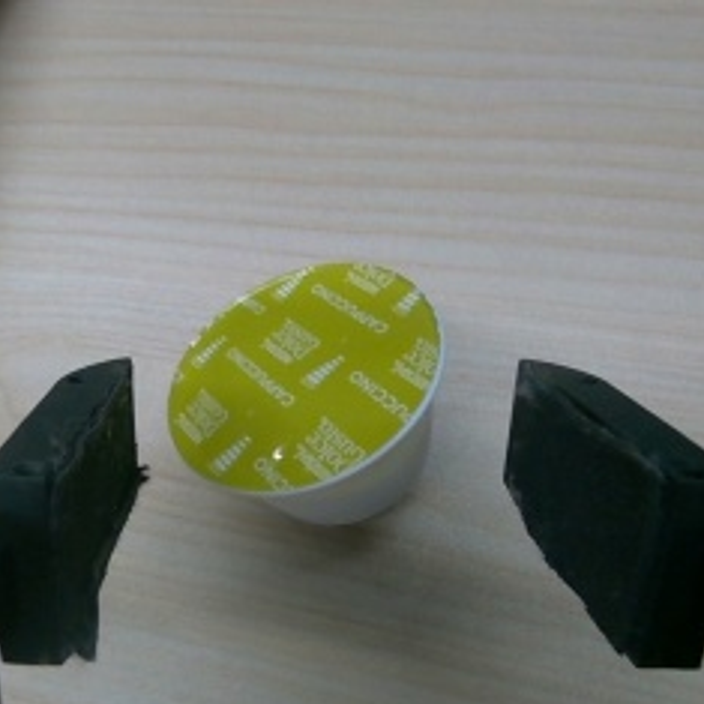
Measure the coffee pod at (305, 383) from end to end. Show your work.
True size ≈ 4.1 cm
Edge pixels: (284, 509), (325, 264)
Apparent size = sqrt((325 - 284)^2 + (509 - 264)^2) = 248 px
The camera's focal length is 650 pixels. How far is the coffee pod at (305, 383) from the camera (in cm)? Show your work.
Depth = focal length * true size / apparent size = 650 * 4.1 / 248 = 10.7 cm
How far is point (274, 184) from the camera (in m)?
0.181
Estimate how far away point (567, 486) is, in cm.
7.8
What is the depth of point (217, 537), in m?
0.141
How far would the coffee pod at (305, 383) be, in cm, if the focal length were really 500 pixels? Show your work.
Depth = focal length * true size / apparent size = 500 * 4.1 / 248 = 8.3 cm
